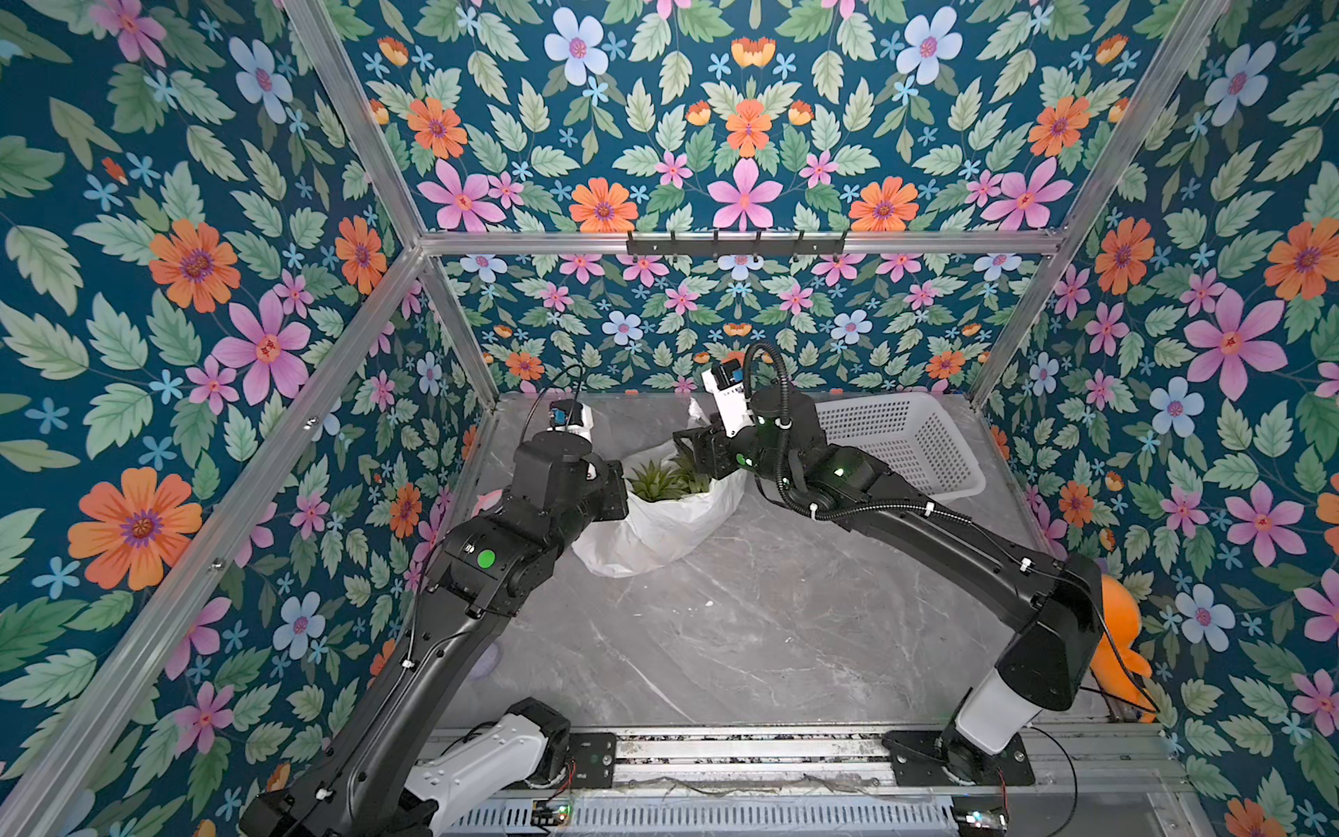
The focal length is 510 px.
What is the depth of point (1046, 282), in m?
0.991
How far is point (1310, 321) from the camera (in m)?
0.581
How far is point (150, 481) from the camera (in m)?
0.521
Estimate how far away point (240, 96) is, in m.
0.618
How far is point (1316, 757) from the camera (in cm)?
58.2
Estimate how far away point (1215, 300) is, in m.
0.688
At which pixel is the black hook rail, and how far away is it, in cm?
(672, 245), 93.9 cm
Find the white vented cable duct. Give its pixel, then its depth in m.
(871, 815), 0.712 m
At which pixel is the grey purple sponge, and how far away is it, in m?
(489, 661), 0.822 m
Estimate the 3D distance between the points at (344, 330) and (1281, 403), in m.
1.265
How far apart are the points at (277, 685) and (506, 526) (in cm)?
48.4
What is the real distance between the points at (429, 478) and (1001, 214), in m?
1.205
